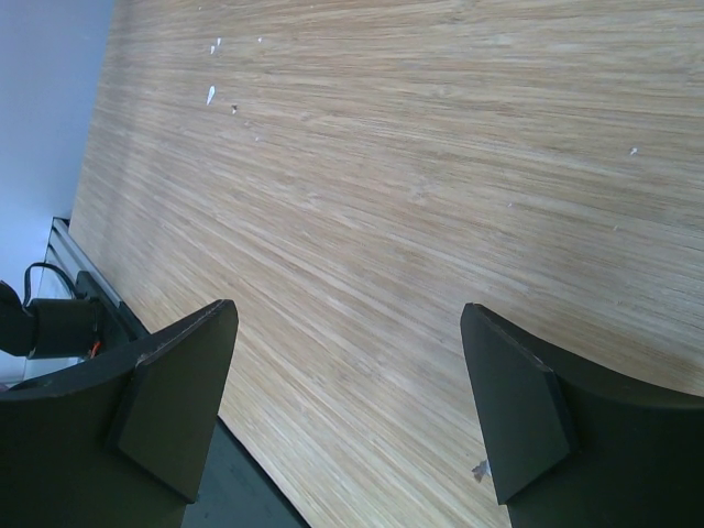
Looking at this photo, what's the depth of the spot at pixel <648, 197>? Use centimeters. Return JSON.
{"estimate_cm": 14.2}

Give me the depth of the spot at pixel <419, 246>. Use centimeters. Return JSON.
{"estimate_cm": 20.3}

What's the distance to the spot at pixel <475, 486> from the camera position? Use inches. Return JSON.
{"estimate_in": 6.8}

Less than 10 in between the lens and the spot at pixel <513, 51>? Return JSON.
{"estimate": true}

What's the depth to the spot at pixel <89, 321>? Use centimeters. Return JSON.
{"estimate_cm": 44.4}

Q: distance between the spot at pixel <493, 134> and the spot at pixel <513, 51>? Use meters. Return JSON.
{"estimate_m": 0.035}

